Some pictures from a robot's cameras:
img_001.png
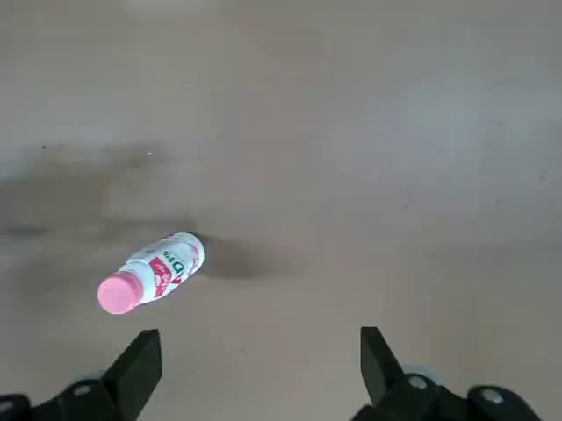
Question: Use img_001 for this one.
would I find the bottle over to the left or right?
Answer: left

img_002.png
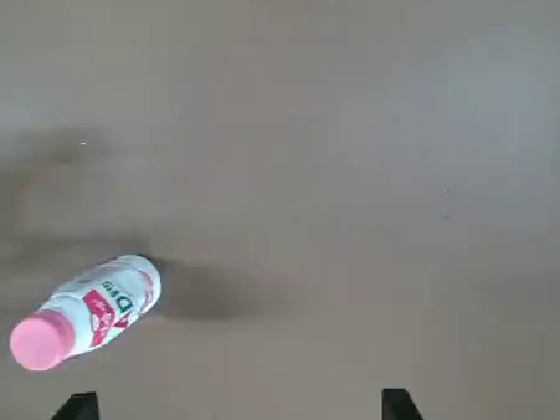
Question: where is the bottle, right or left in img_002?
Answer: left

